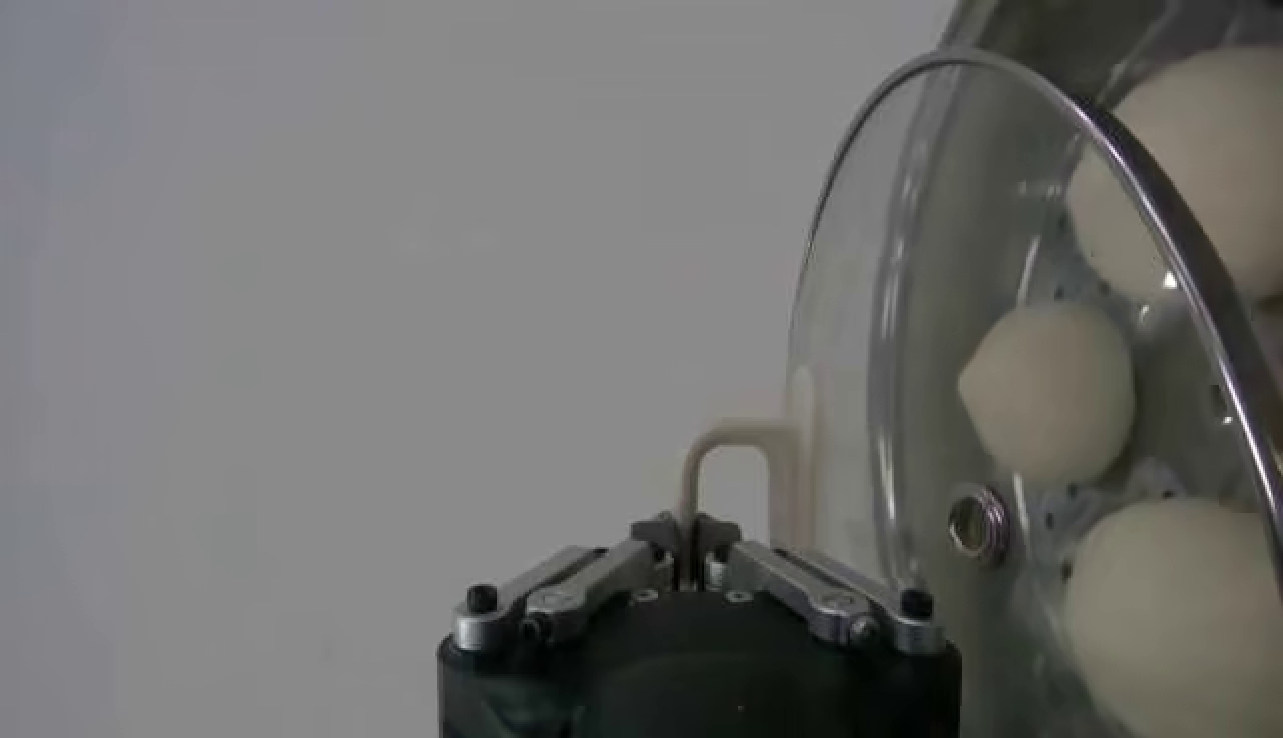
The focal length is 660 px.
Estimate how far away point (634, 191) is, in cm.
56.3
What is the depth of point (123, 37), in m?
0.54
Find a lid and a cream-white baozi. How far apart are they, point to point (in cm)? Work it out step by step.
Lid: pixel (1027, 347), depth ~ 25.0 cm
Cream-white baozi: pixel (1045, 384), depth ~ 24.6 cm
Offset in the image plane ~ 1.4 cm
Depth offset = 25.0 - 24.6 = 0.4 cm
Distance = sqrt(offset in the image plane**2 + depth offset**2) = sqrt(1.4**2 + 0.4**2) = 1.5 cm
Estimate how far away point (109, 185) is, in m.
0.54
